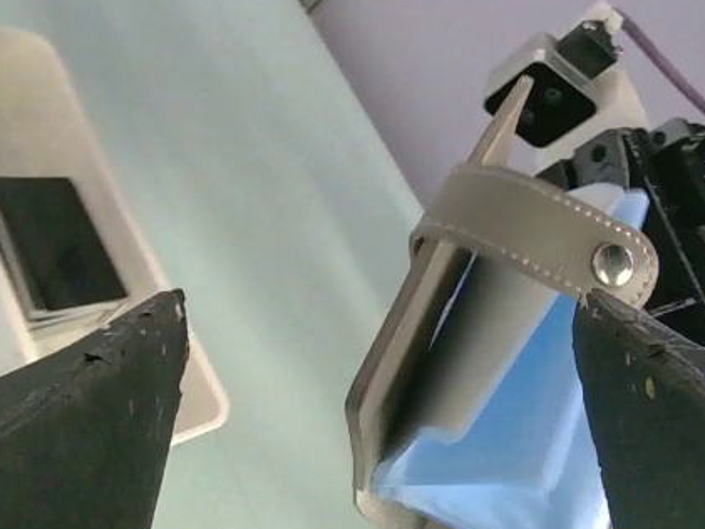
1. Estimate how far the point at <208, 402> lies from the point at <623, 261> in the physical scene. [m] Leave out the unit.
0.284
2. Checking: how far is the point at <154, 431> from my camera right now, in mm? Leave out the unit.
132
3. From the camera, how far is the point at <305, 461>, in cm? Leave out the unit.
50.4
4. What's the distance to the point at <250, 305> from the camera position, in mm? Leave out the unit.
546
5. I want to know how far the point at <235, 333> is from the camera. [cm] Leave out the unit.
51.9
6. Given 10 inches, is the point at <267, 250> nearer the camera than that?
no
